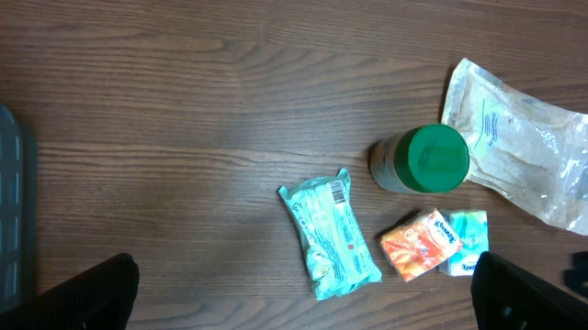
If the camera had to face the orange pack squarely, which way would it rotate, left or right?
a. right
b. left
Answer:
a
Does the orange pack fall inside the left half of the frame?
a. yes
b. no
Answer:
b
